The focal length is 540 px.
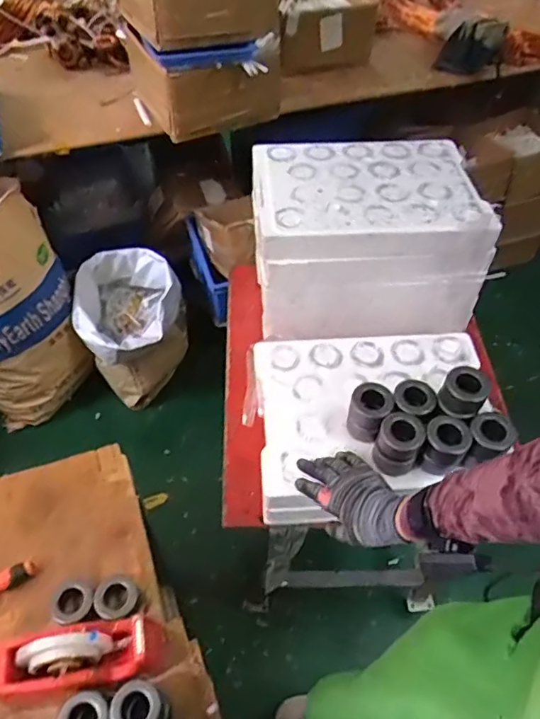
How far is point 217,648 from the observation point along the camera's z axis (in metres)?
1.317

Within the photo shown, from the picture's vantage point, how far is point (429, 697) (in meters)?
0.513

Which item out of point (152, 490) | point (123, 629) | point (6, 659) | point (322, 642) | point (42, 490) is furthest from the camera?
point (152, 490)

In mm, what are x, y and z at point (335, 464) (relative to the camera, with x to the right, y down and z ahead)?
(87, 140, 717)

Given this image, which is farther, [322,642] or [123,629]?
[322,642]

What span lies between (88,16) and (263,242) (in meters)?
1.238

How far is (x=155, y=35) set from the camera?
119.0cm

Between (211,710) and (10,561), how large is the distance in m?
0.367

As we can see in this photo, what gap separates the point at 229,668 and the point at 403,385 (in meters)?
0.913

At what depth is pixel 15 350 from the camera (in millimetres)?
1474

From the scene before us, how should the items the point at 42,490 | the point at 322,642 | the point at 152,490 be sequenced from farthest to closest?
the point at 152,490, the point at 322,642, the point at 42,490

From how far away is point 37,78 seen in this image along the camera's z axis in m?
1.627

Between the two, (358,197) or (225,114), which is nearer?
(358,197)

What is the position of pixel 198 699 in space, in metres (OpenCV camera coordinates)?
(-0.095, 0.453, 0.717)

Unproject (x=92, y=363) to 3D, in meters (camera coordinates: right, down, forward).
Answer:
(-0.550, 0.012, 1.669)

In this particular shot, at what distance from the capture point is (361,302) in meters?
0.934

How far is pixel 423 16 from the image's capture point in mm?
1754

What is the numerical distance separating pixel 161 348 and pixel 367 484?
113.5 cm

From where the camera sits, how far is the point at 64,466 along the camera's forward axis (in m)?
0.926

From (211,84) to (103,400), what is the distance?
3.219 feet

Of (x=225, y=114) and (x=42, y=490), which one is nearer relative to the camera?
(x=42, y=490)

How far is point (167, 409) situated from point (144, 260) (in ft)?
1.546

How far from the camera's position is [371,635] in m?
1.327
